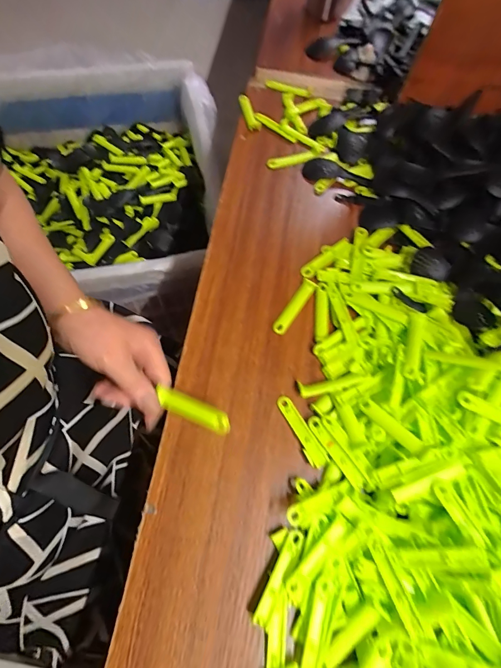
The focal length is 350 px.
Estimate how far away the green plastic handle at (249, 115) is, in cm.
53.2
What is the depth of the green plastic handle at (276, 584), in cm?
30.3
